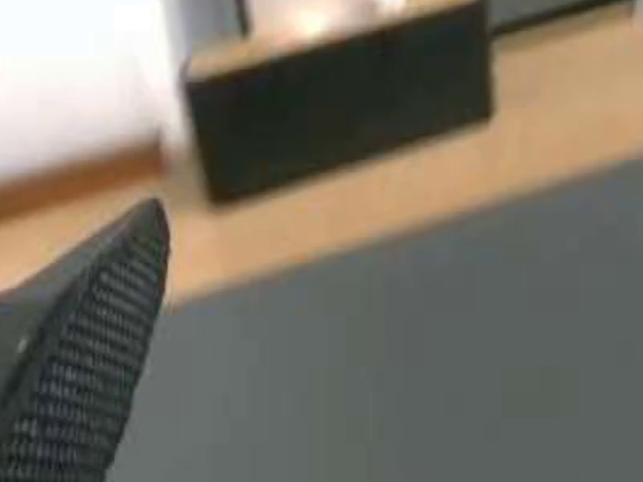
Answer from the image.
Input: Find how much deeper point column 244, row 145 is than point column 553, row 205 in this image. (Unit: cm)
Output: Approximately 12.6 cm.
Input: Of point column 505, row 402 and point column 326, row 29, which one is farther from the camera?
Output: Point column 326, row 29 is more distant.
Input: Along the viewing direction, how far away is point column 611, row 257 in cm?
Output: The camera is 41.4 cm from point column 611, row 257.
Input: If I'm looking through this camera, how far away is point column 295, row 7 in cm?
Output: Looks like 58.3 cm.
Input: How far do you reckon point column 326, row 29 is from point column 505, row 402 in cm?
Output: Somewhere around 31.3 cm.
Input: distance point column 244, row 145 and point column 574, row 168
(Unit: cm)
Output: About 24.2 cm apart.
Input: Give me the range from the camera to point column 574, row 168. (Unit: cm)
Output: About 50.4 cm from the camera.
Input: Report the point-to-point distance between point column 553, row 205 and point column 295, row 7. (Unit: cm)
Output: Best guess: 22.8 cm.
